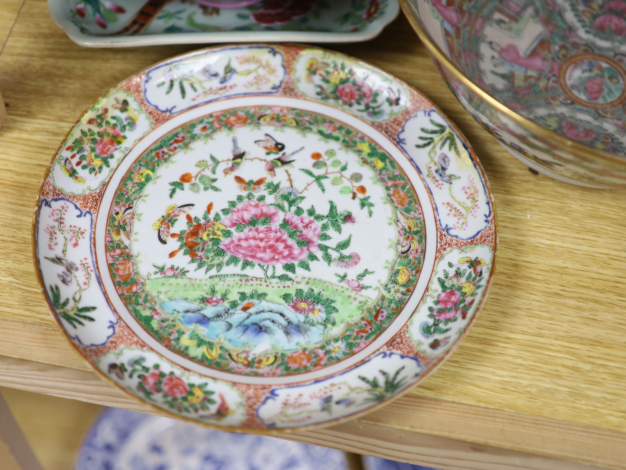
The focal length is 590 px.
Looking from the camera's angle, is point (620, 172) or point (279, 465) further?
point (279, 465)

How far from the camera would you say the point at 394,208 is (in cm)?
57

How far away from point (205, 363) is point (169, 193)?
177 millimetres

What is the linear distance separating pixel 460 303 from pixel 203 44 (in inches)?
16.3

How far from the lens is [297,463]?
104 centimetres

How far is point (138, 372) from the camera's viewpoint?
47 centimetres

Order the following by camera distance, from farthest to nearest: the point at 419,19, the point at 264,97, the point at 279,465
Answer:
the point at 279,465
the point at 264,97
the point at 419,19

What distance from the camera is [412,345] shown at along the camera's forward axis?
494mm

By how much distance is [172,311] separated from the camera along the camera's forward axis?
511mm

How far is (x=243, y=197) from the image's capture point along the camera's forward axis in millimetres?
578

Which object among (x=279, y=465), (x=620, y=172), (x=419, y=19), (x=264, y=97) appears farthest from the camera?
(x=279, y=465)

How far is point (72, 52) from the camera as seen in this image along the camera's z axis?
0.67 m

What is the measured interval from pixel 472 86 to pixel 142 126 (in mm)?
332

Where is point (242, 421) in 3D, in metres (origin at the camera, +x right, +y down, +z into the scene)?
(-0.05, 0.14, 0.45)

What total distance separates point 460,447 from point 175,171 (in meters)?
0.37

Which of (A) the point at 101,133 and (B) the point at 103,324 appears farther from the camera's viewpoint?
(A) the point at 101,133

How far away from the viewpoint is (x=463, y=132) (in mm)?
630

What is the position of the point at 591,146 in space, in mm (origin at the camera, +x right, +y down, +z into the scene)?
(258, -82, 550)

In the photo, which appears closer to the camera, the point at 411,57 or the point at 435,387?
the point at 435,387

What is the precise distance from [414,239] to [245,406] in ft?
0.70

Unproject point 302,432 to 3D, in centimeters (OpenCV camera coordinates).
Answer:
(-1, 16, 49)

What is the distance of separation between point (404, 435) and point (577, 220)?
0.28 m

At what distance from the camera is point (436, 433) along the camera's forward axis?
493mm
